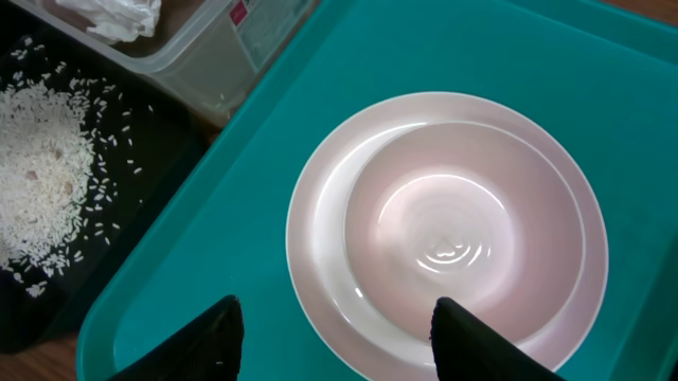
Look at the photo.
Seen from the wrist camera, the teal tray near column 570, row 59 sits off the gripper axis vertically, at 0.054 m up.
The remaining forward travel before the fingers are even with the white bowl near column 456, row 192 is 0.135 m.
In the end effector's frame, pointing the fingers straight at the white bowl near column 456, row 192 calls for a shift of 0.079 m right and 0.025 m down.
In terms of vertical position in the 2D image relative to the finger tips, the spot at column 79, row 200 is further up.
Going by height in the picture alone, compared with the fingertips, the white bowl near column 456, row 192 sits higher.
